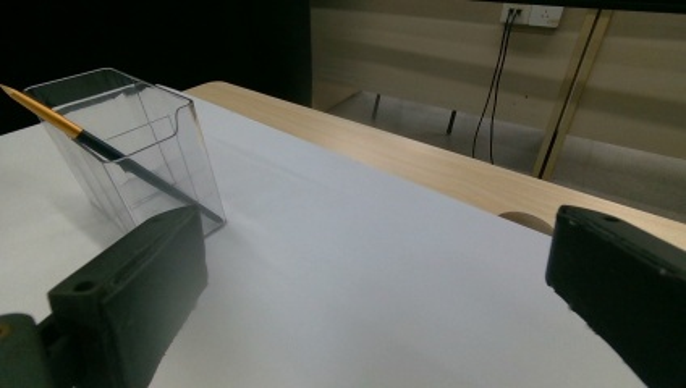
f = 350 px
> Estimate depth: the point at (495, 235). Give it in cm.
Close to 25 cm.
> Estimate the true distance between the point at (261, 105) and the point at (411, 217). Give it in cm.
I get 32 cm.
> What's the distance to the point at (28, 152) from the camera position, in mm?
The depth is 377 mm.
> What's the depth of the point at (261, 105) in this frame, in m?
Estimated at 0.51 m.
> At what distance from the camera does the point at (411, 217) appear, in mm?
Depth: 272 mm.
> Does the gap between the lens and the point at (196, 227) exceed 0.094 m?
nope
